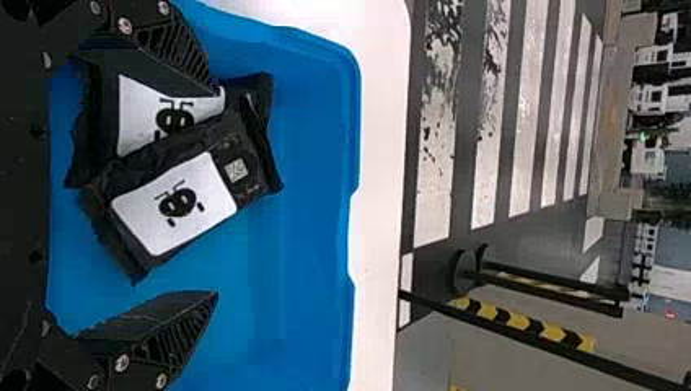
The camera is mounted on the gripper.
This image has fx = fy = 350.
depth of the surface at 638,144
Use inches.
287

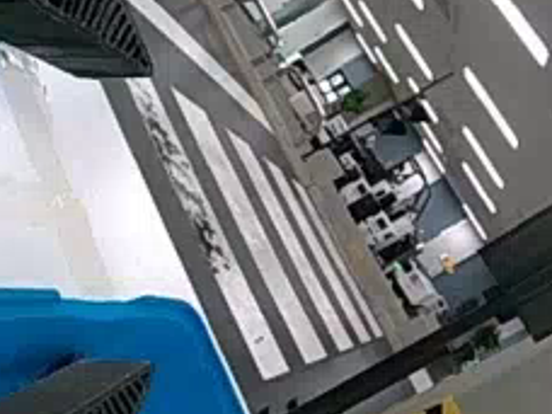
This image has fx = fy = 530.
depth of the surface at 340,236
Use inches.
299

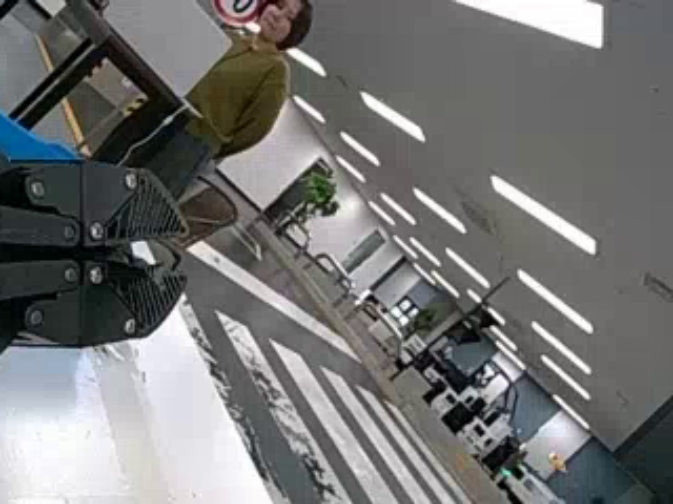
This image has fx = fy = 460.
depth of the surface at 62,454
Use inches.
13

